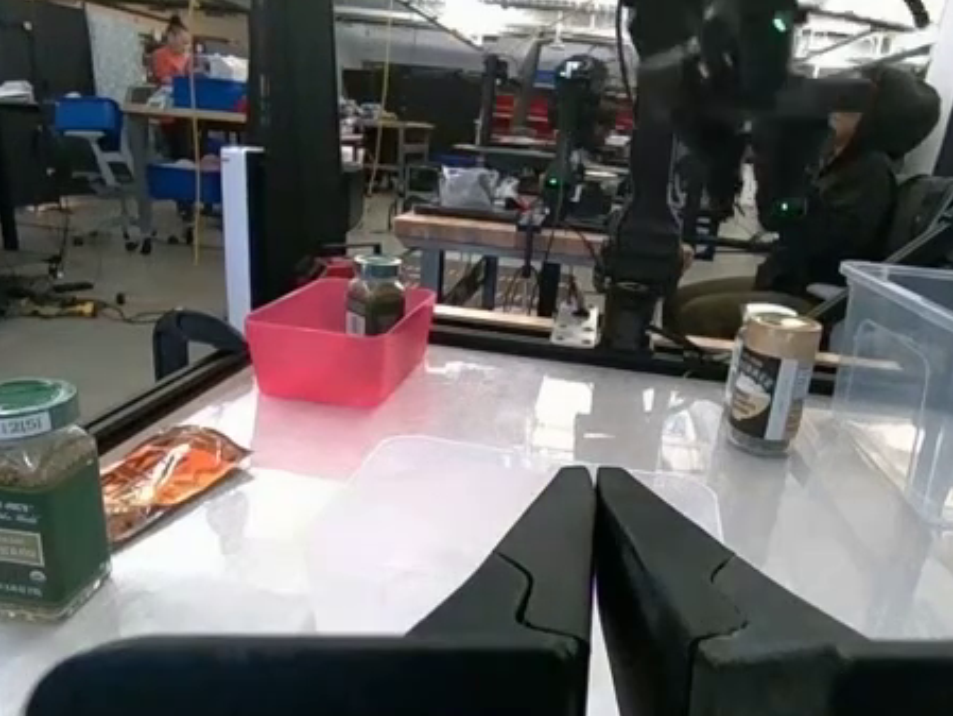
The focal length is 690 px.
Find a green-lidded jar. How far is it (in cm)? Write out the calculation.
Pixel: (30, 498)
Opposite edges: (14, 381), (43, 619)
Size in pixels = √((43 − 14)² + (619 − 381)²) = 240 px
Actual size ≈ 11.3 cm
Depth = focal length × actual size ÷ size in pixels = 690 × 11.3 ÷ 240 = 32.5 cm
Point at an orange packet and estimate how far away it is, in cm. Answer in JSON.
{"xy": [170, 470], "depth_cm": 44.1}
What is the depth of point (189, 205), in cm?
462.0
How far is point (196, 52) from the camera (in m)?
4.209
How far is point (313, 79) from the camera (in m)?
3.056
